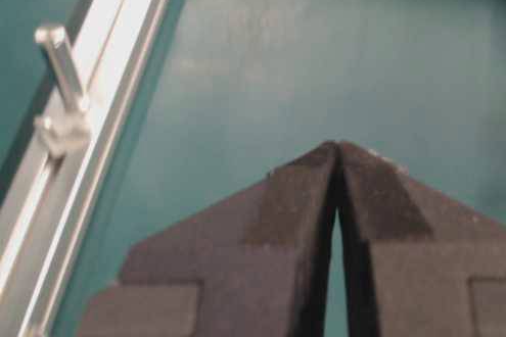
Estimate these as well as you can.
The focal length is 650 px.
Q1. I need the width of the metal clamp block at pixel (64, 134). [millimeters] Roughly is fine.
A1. 23

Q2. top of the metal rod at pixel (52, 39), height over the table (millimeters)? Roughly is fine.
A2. 82

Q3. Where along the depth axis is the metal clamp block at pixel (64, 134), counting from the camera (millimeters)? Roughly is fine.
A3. 307

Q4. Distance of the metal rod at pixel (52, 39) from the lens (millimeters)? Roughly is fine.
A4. 278

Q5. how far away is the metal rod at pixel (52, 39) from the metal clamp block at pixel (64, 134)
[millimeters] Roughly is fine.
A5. 51

